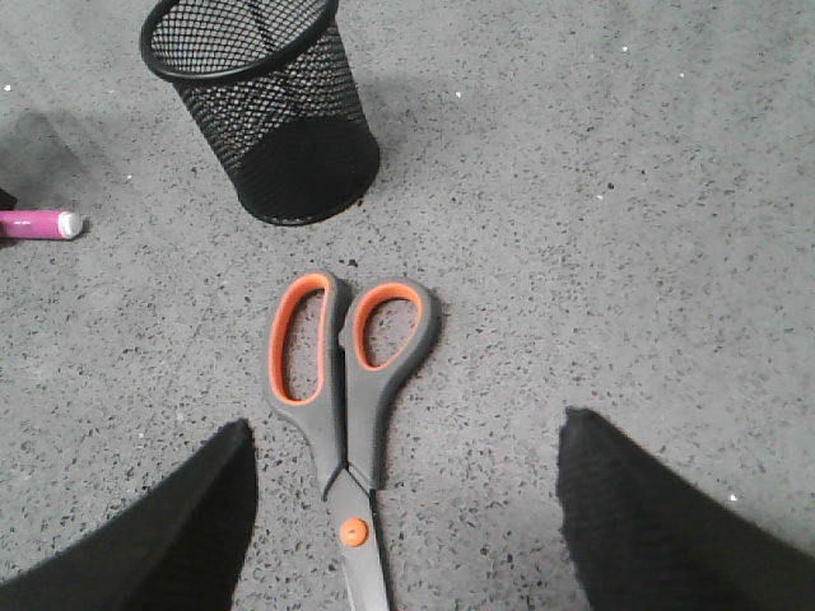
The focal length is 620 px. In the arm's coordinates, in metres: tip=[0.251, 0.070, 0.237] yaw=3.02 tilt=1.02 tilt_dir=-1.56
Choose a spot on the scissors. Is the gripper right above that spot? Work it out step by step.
Scissors: at (340, 420)
Spot straight below the gripper: (499, 597)
Offset right in the picture ≈ -0.056 m
Offset up in the picture ≈ 0.067 m
Picture right, in the arm's axes = (cos(yaw), sin(yaw)) = (cos(3.02), sin(3.02)) = (-0.993, 0.121)
Picture up, in the arm's axes = (-sin(yaw), cos(yaw)) = (-0.121, -0.993)
Move = offset right · picture right + offset up · picture up = -0.056 · (-0.993, 0.121) + 0.067 · (-0.121, -0.993) = (0.048, -0.073) m
Target = tip + move = (0.251, 0.070) + (0.048, -0.073) = (0.299, -0.003) m
Distance to move = √(0.048² + (-0.073)²) = 0.087 m
Lined up (within 0.02 m)? 0.087 ≥ 0.02, so no
